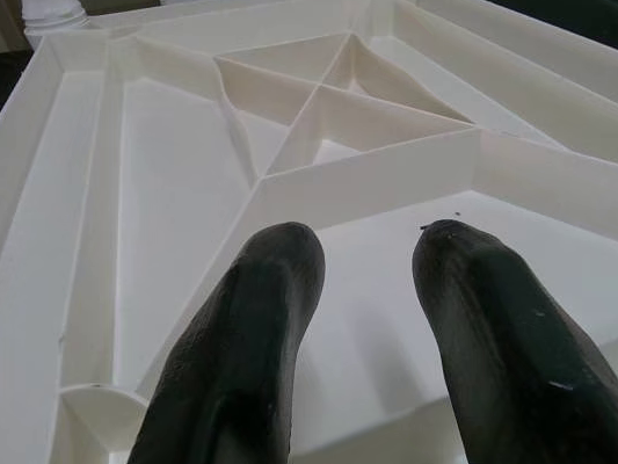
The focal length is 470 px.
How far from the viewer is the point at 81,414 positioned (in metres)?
0.112

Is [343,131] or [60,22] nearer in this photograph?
[343,131]

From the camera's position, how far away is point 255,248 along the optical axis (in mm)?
82

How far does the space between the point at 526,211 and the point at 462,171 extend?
0.032m

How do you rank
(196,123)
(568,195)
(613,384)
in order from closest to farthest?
(613,384) < (568,195) < (196,123)

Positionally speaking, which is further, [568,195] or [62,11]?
[62,11]

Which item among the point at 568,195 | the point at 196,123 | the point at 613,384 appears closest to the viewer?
the point at 613,384

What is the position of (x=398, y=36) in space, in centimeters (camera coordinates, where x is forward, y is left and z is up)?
(39.3, -7.5, 16.5)

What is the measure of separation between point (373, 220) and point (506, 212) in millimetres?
57

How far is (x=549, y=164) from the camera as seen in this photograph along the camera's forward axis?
18.3 centimetres

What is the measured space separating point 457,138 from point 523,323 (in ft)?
0.464

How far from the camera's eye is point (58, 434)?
10.5cm

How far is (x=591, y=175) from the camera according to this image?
0.174m

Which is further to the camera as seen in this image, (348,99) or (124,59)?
(124,59)

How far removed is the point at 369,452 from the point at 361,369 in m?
0.024

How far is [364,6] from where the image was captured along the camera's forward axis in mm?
379

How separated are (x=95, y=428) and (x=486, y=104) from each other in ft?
0.829

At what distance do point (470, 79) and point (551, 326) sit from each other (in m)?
0.271

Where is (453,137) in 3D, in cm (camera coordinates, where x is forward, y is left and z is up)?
(19.0, -5.9, 3.9)

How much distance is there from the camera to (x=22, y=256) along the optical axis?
0.583 ft

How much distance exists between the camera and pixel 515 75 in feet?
0.845

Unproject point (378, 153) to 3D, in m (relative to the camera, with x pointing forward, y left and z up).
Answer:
(0.184, -0.027, 0.031)

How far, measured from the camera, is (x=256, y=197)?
0.186 m
